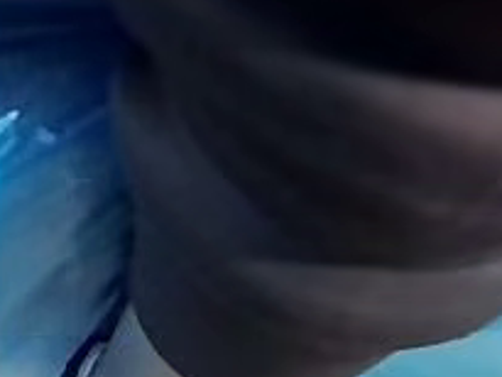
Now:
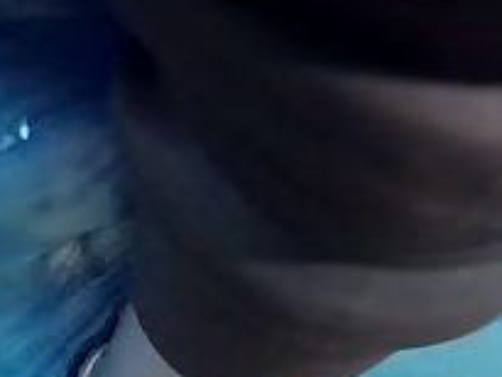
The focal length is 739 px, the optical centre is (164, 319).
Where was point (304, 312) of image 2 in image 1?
on the gripper
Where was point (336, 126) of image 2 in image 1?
on the gripper
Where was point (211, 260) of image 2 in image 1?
on the gripper
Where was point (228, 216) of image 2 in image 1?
on the gripper
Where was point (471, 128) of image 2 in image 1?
on the gripper
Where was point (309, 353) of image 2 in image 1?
on the gripper
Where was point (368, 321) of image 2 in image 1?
on the gripper
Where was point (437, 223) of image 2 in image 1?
on the gripper
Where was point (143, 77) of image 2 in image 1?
on the gripper
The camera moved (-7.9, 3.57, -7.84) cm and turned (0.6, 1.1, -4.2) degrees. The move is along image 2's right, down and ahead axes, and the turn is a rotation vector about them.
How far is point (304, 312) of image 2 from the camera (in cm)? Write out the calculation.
Same point in image 1: it moves with the camera, so can't triangulate
Depth by eye ≈ 8.3 cm
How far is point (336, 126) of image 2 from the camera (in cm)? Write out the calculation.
Same point in image 1: it moves with the camera, so can't triangulate
Depth by eye ≈ 6.3 cm
